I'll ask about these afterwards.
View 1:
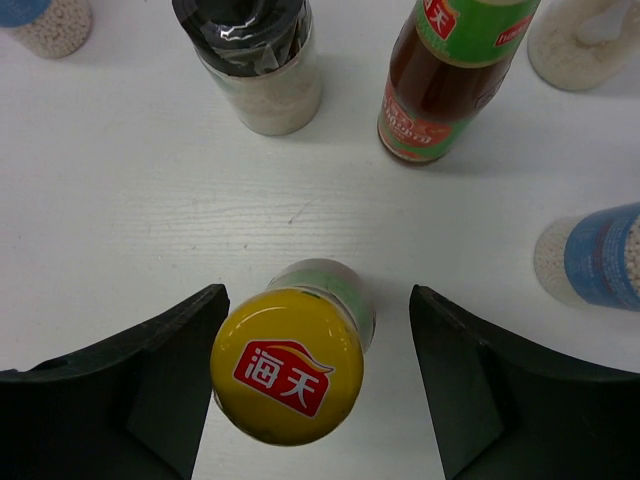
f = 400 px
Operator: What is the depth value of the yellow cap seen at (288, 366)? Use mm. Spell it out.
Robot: Seventy-nine millimetres.
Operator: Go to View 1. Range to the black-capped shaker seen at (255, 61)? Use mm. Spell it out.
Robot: One hundred eighty millimetres.
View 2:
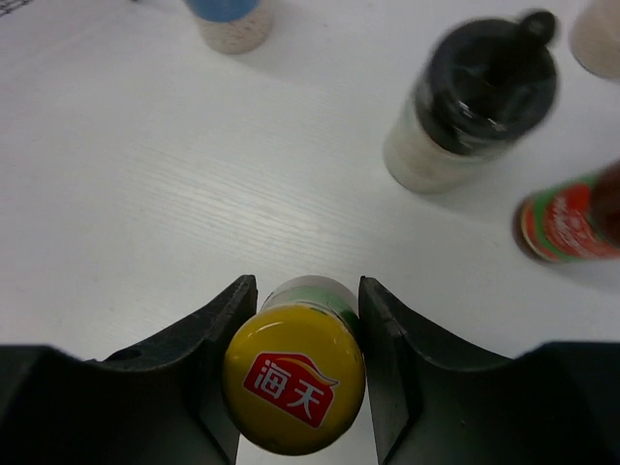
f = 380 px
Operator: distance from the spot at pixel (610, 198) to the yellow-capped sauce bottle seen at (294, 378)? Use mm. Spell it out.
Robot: One hundred eighty-two millimetres.
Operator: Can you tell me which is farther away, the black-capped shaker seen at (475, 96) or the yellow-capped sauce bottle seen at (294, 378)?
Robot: The black-capped shaker.
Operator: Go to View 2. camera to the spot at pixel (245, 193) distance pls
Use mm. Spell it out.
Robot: Two hundred eighty-one millimetres.
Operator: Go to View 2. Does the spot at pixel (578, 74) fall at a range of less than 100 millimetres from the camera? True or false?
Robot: False.
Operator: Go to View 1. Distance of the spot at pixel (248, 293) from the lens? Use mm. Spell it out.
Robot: Two hundred seventy millimetres.
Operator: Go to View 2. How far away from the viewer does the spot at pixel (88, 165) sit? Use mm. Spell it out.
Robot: Two hundred eighty-seven millimetres.
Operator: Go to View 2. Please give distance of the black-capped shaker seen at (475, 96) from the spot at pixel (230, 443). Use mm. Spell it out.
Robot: One hundred sixty-seven millimetres.
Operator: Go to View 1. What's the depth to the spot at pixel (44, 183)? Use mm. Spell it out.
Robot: Two hundred eighty-seven millimetres.
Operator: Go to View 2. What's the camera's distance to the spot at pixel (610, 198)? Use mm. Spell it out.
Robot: One hundred seventy-nine millimetres.
